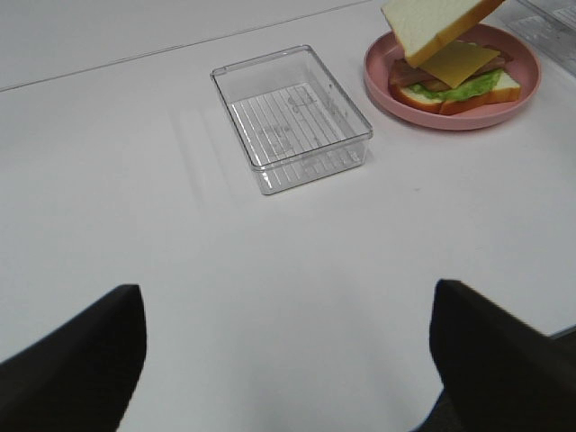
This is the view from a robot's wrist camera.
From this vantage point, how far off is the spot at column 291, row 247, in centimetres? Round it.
43 cm.
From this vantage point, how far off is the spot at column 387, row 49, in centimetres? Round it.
61 cm.
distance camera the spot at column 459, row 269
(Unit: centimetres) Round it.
40 cm.
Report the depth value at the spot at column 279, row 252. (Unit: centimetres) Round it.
43 cm.
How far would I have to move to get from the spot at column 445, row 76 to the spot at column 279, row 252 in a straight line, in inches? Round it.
11 in.
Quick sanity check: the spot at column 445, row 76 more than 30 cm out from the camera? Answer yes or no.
Yes.
